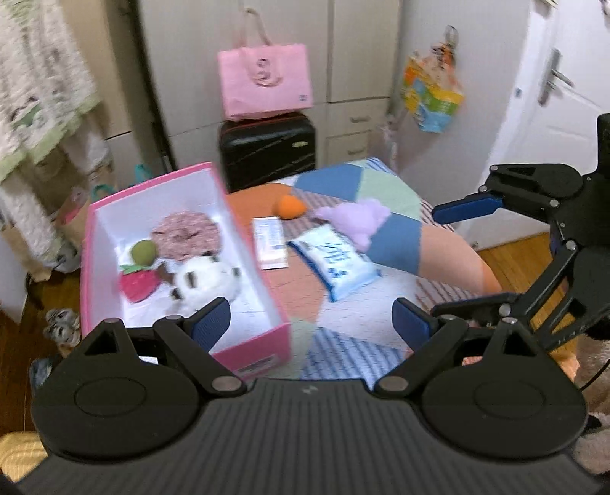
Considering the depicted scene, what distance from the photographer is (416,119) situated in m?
0.964

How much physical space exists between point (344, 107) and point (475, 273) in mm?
1035

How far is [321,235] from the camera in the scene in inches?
16.71

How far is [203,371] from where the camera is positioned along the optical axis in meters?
0.064

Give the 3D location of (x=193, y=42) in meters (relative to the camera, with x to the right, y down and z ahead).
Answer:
(-0.399, -0.667, 0.763)

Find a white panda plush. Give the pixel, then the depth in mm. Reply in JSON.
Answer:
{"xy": [206, 278], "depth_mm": 309}

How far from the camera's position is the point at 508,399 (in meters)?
0.043

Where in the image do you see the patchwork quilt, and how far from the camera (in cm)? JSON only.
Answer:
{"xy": [343, 343], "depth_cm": 32.9}

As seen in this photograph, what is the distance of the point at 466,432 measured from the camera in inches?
1.46

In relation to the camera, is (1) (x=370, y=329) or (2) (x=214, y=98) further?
(2) (x=214, y=98)

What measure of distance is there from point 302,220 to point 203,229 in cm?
16.1

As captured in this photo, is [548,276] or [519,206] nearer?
[548,276]

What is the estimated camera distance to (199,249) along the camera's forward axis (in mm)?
386

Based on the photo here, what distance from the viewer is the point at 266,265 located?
15.48 inches

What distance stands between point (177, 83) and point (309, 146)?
554mm

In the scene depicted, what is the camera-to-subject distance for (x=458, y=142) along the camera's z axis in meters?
0.925

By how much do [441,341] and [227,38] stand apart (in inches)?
42.28

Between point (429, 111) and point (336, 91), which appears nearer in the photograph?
point (429, 111)

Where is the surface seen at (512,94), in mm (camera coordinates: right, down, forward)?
(621, -428, 621)
